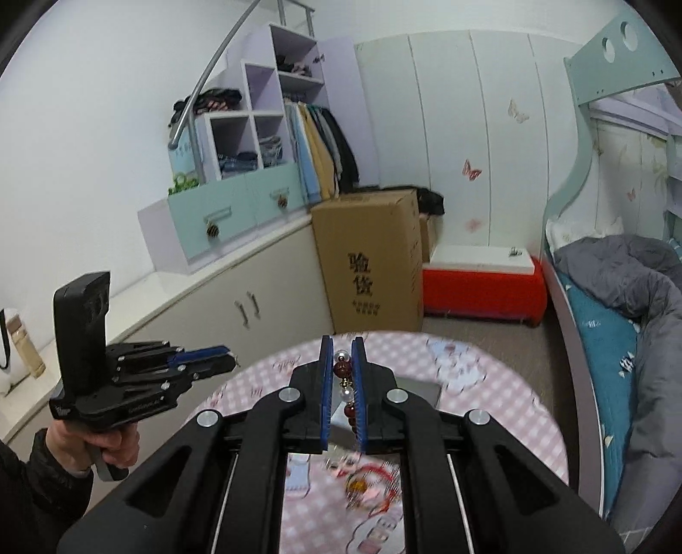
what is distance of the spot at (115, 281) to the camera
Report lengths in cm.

86.2

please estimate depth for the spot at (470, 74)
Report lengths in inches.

43.1

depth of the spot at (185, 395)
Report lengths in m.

0.702

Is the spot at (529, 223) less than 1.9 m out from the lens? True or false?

True.

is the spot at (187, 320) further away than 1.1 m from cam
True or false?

False.

